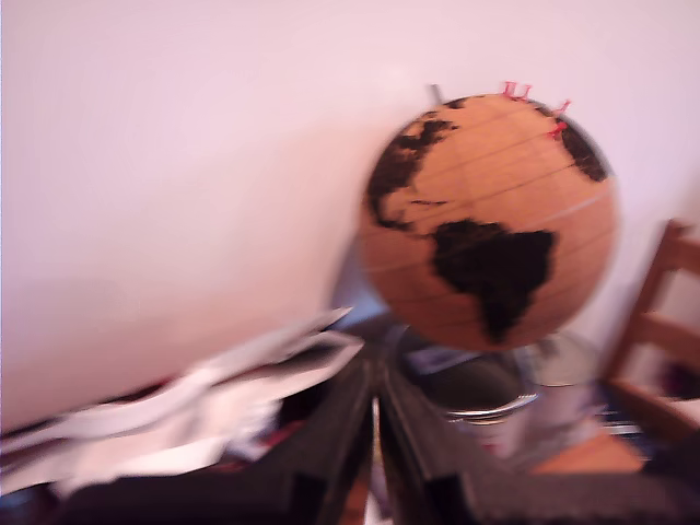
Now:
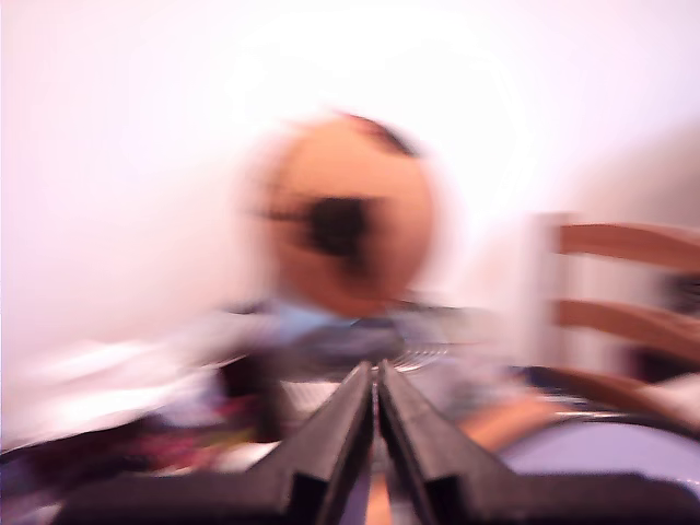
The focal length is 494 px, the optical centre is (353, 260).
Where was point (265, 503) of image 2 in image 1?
on the gripper
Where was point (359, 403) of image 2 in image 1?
on the gripper
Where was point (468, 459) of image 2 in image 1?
on the gripper
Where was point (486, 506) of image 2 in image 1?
on the gripper
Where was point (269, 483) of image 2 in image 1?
on the gripper
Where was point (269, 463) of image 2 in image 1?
on the gripper
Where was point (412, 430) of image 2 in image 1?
on the gripper
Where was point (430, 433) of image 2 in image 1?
on the gripper
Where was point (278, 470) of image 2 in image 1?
on the gripper
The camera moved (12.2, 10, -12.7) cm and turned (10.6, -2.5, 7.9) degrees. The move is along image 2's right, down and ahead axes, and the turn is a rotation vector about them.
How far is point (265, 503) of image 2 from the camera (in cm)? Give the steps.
In image 1: it moves with the camera, so can't triangulate
Depth by eye: about 5.4 cm
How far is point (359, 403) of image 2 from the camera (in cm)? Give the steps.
In image 1: it moves with the camera, so can't triangulate
Depth by eye: about 10.5 cm
